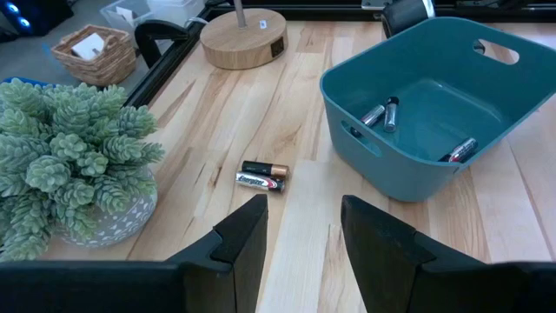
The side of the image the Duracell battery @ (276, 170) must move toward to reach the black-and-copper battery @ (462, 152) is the right.
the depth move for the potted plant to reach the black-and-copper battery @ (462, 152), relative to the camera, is farther
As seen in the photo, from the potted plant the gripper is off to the right.
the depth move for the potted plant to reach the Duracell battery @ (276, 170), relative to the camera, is farther
